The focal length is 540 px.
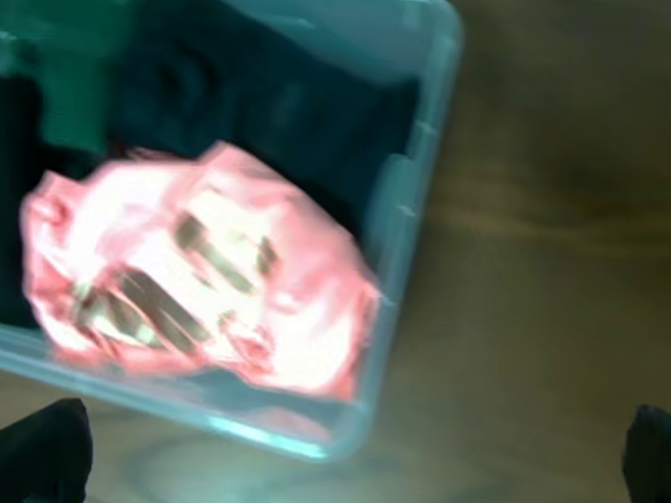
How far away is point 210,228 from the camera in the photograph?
1.048ft

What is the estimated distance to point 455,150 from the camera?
442mm

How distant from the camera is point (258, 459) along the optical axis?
0.41 m

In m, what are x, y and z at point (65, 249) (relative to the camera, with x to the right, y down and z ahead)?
(-0.160, -0.001, 0.326)

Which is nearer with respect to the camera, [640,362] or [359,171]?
[359,171]

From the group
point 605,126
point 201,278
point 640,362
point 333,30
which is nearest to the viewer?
point 201,278

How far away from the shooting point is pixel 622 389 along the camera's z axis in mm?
390

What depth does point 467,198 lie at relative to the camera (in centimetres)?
43.2

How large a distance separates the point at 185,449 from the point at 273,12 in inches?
12.90

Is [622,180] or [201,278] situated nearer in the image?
[201,278]

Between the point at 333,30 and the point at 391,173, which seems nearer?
the point at 391,173

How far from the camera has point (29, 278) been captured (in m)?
0.34

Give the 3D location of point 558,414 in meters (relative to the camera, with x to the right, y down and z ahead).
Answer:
(0.166, 0.121, 0.392)

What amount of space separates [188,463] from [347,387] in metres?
0.20

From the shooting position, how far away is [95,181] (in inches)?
12.92

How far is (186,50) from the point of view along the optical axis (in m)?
0.34

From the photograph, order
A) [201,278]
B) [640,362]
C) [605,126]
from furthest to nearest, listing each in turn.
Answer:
[605,126] > [640,362] > [201,278]

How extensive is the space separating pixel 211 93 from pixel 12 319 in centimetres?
19.5

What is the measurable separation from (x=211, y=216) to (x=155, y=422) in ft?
0.66

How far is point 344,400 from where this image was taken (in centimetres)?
29.7

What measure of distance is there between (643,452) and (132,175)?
30.0 cm

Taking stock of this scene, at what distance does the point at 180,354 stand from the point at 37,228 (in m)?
0.12

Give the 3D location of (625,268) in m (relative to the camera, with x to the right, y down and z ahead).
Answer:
(0.225, 0.013, 0.406)
